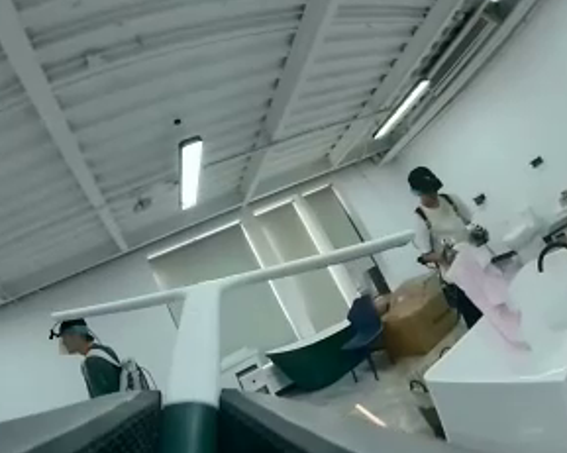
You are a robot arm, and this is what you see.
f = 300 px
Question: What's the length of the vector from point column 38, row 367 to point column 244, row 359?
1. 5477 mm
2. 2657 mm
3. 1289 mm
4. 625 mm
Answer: 2

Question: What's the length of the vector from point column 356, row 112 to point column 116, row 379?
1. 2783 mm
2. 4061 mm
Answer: 2

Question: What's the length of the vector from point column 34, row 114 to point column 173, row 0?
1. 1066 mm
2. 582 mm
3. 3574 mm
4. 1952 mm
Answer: 1

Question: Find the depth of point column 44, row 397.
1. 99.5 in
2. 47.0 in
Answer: 1

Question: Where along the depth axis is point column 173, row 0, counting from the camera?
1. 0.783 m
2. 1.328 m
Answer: 2

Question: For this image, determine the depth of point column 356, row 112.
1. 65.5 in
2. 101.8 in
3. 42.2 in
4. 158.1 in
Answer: 4

